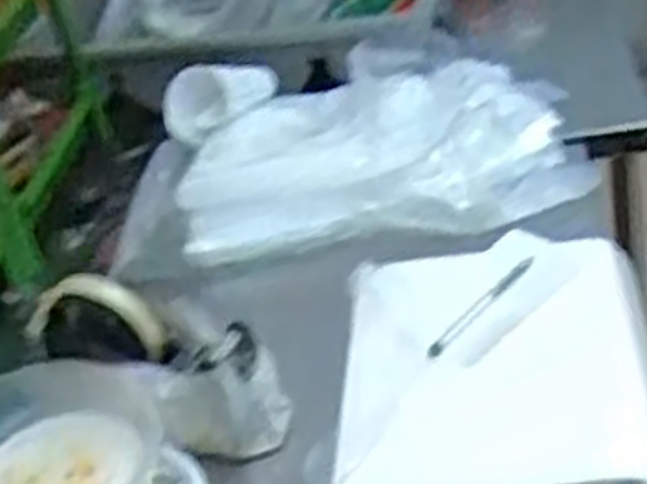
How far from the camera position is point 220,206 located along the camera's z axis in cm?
102.9

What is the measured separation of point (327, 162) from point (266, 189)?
5.9 cm

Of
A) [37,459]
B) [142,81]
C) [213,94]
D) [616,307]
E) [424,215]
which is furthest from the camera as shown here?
[142,81]

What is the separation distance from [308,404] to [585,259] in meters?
0.314

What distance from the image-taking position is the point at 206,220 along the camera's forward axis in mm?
1021

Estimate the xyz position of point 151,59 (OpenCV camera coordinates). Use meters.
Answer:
(-0.188, -0.200, 1.296)

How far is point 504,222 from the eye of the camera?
3.092ft

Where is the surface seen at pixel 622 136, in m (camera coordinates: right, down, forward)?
(0.285, -0.101, 1.077)

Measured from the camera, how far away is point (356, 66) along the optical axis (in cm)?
109.2

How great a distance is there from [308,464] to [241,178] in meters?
0.361

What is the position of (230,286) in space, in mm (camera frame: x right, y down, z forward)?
(-79, 39, 984)

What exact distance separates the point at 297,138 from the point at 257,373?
34.7cm

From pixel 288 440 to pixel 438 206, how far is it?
267 mm

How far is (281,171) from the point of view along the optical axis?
104.2cm

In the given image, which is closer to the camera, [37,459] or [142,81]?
[37,459]

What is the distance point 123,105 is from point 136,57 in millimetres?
64

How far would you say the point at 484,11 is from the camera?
129.6 centimetres

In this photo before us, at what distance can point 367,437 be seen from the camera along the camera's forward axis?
781mm

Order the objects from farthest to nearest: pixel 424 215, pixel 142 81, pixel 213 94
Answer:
1. pixel 142 81
2. pixel 213 94
3. pixel 424 215

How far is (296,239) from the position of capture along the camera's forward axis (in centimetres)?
99.8

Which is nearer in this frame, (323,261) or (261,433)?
(261,433)

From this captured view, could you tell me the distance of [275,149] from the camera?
1.071m

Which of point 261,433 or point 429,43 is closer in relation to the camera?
point 261,433
